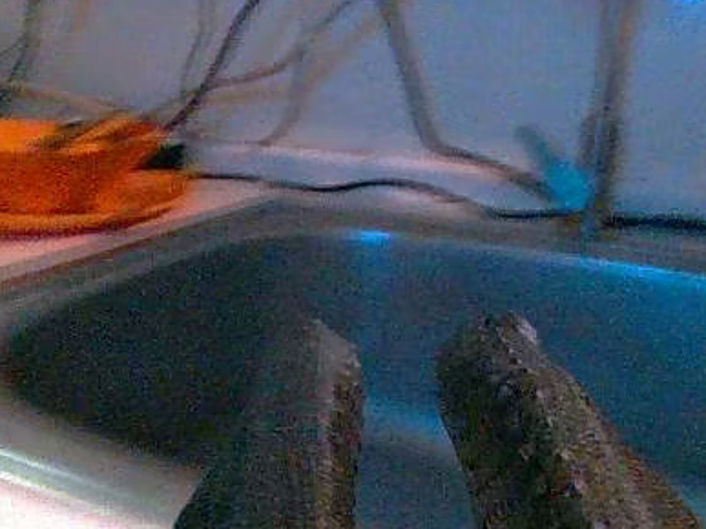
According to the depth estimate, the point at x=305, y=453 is 2.8 inches from the camera.
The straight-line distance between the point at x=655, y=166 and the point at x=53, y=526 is 19.1 inches.
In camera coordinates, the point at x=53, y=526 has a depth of 7.4 inches.
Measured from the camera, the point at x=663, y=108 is 20.8 inches away.
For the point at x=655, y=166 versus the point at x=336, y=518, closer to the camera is the point at x=336, y=518.
